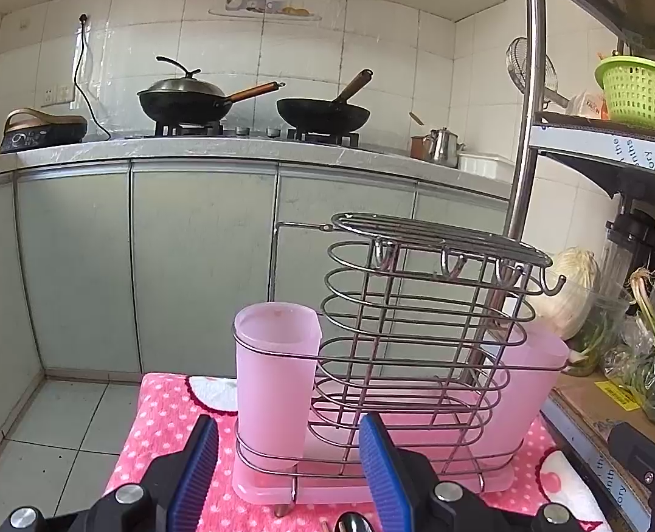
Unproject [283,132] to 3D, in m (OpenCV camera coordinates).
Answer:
(-0.167, -0.549, 1.464)

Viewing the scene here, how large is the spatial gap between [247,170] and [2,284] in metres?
0.77

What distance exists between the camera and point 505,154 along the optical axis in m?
1.21

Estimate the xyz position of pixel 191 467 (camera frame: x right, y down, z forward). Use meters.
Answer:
(-0.034, 0.050, 0.080)

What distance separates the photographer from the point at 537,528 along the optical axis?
5.9 cm

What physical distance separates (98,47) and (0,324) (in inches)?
46.90

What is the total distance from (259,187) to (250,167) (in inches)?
2.36

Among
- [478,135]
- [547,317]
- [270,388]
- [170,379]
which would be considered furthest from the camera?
[478,135]

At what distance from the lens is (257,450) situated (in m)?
0.26

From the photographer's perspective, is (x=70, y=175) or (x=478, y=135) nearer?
(x=70, y=175)

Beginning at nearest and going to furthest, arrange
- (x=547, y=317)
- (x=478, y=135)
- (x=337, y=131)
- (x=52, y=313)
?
(x=547, y=317) < (x=52, y=313) < (x=337, y=131) < (x=478, y=135)

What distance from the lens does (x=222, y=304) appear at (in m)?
1.06

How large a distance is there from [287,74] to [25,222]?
3.673 ft

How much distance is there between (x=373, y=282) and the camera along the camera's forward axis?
1124 millimetres

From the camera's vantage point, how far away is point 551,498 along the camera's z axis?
0.977ft

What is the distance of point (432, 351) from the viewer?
126.0 cm

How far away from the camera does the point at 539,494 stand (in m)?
0.30

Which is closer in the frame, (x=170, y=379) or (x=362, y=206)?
(x=170, y=379)

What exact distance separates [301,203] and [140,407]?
749mm

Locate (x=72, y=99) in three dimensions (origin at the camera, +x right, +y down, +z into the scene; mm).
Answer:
(-1040, -770, 1218)

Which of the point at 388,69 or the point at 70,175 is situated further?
the point at 388,69

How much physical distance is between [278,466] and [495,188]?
1113 millimetres

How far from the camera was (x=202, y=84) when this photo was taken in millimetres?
1083
